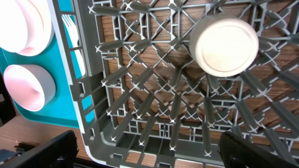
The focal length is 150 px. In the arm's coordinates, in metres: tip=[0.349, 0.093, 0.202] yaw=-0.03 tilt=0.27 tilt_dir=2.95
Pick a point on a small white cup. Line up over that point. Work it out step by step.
Small white cup: at (225, 44)
Where the gripper would land: (177, 63)
Error right in the image ≈ 0.051 m
Error up in the image ≈ 0.049 m
Image right, in the arm's axes = (cos(yaw), sin(yaw)) = (cos(-0.03), sin(-0.03)) = (1.000, -0.030)
Image up, in the arm's axes = (-sin(yaw), cos(yaw)) = (0.030, 1.000)
Move = error right × image right + error up × image up = 0.051 × (1.000, -0.030) + 0.049 × (0.030, 1.000) = (0.052, 0.047) m
Goal = tip + move = (0.349, 0.093) + (0.052, 0.047) = (0.401, 0.140) m
Distance to move = √(0.052² + 0.047²) = 0.070 m
Lined up before the move (within 0.02 m)? 0.070 ≥ 0.02, so no
